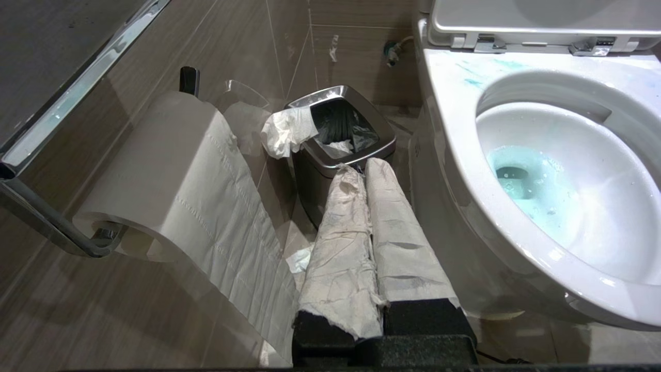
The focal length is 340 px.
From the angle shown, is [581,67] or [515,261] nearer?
[515,261]

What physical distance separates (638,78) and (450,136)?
367 millimetres

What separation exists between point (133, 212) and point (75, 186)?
0.305 ft

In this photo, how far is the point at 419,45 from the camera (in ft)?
2.120

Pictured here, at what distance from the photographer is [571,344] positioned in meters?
0.696

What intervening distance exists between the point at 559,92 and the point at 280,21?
1.801ft

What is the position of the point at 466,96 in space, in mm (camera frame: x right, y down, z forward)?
(219, -153, 543)

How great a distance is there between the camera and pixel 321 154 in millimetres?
645

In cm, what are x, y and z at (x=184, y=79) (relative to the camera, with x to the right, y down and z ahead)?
(-10.9, -8.2, 24.5)

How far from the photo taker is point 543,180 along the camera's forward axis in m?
0.651

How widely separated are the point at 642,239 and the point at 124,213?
2.090ft

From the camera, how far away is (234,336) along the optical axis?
610 millimetres

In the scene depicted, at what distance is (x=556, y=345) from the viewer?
2.281 ft

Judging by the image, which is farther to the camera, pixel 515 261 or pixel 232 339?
pixel 232 339

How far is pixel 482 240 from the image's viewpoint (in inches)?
16.89

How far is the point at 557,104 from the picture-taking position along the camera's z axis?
0.615 metres

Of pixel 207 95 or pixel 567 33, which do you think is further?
pixel 567 33

